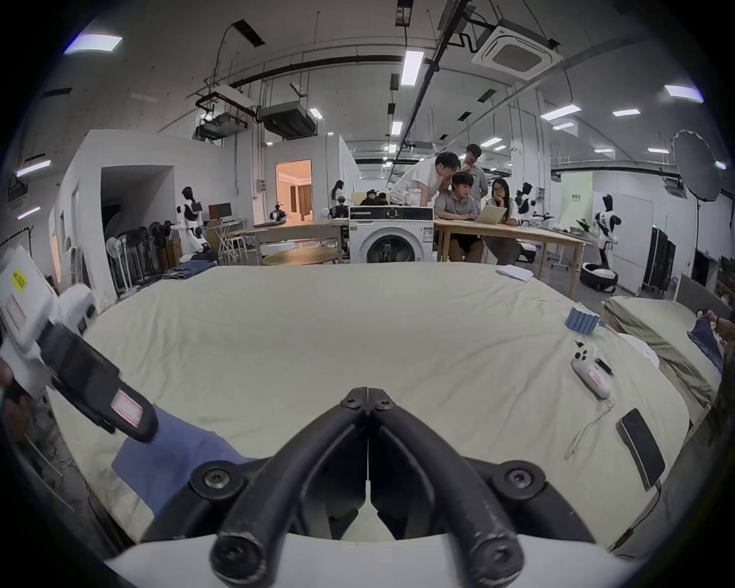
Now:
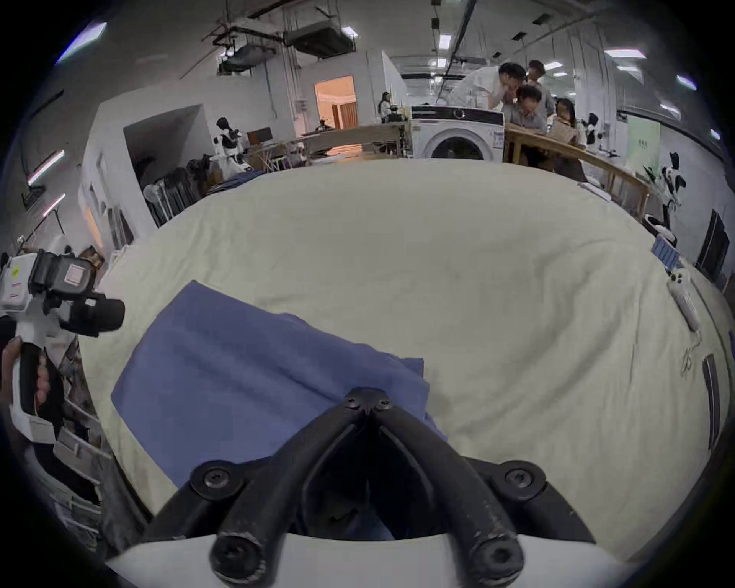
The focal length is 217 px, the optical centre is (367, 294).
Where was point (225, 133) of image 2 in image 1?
[188, 204]
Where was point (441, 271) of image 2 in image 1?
[317, 408]
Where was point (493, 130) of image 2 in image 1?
[423, 225]
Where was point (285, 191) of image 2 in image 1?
[226, 302]
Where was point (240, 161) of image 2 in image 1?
[198, 235]
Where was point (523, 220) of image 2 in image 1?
[408, 345]
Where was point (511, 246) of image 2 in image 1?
[383, 379]
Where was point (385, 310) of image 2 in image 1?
[275, 436]
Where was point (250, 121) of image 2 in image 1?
[213, 193]
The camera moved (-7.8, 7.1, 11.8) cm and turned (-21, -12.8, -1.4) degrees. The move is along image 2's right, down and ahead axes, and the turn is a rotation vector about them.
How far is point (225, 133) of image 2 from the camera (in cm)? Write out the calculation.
In image 1: (188, 204)
Lens distortion: too large to triangulate
Estimated depth: about 238.4 cm
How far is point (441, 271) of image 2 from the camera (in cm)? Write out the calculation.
In image 1: (317, 408)
Lens distortion: too large to triangulate
Estimated depth: about 20.6 cm
